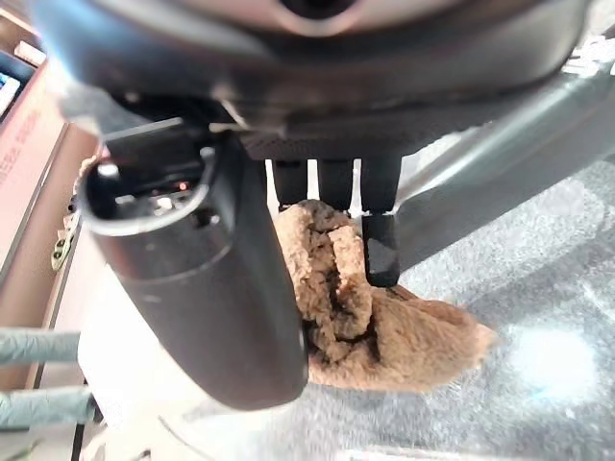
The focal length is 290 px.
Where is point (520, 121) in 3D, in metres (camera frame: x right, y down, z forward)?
(0.129, -0.071, 0.175)

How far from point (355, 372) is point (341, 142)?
72mm

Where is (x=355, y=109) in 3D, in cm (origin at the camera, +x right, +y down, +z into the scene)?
(0.9, -2.4, 5.3)

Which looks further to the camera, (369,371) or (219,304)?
(369,371)

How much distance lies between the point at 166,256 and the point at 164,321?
0.059 ft

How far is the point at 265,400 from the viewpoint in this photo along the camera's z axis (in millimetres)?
85

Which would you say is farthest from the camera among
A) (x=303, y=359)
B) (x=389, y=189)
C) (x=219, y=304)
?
(x=389, y=189)

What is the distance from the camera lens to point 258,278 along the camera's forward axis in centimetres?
6.5

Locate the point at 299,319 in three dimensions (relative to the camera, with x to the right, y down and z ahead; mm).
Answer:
(-2, 25, 88)

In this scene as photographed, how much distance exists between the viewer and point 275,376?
8.0 centimetres

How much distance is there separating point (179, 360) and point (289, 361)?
1.14 inches

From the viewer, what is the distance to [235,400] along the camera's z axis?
0.083 meters

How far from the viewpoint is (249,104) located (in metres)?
0.052

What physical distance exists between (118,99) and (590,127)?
0.218 m

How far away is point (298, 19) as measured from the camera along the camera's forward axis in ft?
0.132

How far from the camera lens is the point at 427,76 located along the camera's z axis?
0.047 metres

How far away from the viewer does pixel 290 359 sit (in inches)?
3.21

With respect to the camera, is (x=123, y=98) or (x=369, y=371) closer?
(x=123, y=98)

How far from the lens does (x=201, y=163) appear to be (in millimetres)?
57

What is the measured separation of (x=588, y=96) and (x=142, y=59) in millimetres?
211

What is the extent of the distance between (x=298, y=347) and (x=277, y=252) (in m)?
0.031

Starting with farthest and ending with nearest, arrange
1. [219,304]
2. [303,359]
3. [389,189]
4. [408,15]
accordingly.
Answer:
1. [389,189]
2. [303,359]
3. [219,304]
4. [408,15]

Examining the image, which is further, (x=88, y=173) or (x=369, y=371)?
(x=369, y=371)
